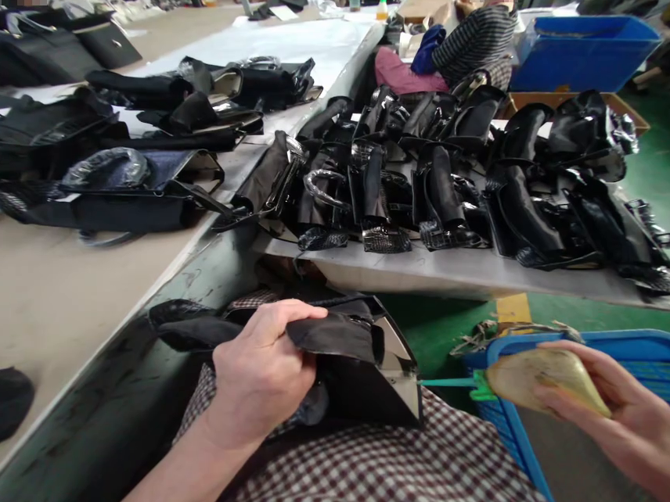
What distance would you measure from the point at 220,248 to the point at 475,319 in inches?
41.32

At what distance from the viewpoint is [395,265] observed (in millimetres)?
499

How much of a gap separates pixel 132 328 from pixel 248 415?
274 millimetres

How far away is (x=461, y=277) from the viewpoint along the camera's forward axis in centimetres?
47.6

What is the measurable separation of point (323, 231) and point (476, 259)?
0.33 m

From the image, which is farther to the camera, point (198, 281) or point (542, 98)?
point (542, 98)

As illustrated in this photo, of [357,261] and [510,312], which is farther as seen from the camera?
[510,312]

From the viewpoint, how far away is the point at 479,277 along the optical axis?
0.47m

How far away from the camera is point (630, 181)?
1.21 m

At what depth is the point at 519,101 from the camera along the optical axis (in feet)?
3.58

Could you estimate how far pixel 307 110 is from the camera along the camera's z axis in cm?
68.9

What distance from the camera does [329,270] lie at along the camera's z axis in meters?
0.84

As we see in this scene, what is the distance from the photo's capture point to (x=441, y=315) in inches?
41.88

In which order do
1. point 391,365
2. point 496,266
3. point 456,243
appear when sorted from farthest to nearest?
1. point 496,266
2. point 456,243
3. point 391,365

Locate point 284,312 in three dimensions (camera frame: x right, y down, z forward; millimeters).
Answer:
(-40, 65, 204)

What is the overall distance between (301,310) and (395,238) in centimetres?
30.6

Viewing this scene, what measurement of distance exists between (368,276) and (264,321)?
589 millimetres

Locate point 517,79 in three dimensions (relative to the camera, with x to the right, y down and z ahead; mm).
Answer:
(967, -1201, 1157)

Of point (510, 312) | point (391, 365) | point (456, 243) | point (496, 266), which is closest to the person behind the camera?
point (391, 365)

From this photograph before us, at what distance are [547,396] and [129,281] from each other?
538 mm

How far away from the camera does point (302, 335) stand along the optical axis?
18.6 cm

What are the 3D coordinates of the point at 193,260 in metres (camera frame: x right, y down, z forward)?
(-0.229, 0.019, 0.417)

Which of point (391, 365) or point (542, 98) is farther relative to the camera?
point (542, 98)
